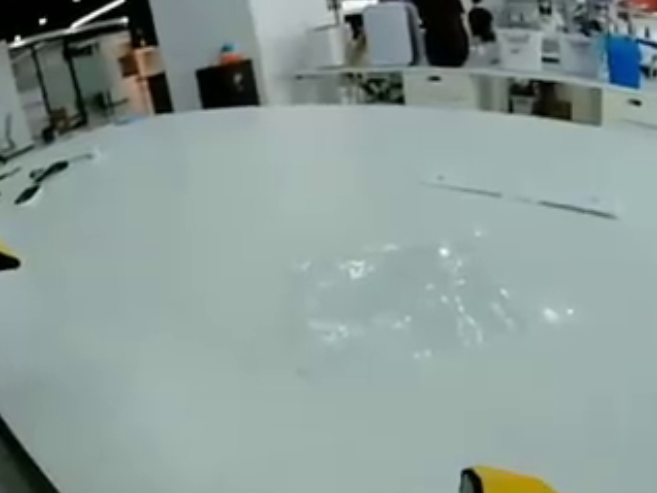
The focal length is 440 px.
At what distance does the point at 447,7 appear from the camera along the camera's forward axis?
261.3 cm

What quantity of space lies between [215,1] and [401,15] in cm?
135.8

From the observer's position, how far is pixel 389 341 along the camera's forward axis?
0.330 meters

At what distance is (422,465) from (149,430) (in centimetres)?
17.8

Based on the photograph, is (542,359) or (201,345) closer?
(542,359)

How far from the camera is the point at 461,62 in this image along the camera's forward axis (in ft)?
8.120

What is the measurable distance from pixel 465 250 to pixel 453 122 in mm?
636

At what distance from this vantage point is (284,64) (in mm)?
3032

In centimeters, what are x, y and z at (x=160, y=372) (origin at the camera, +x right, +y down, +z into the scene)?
(-12.7, 9.8, 30.9)

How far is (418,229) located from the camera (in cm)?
49.7

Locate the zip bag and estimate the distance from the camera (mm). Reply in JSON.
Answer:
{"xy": [428, 293], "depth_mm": 383}

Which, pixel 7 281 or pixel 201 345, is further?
pixel 7 281

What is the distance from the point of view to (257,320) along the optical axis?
365 millimetres

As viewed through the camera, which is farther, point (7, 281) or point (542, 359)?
point (7, 281)

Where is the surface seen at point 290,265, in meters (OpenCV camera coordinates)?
(-0.039, 0.019, 0.447)

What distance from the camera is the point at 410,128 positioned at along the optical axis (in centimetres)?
94.4

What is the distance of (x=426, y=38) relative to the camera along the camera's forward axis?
2611mm

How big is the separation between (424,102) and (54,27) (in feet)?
19.191
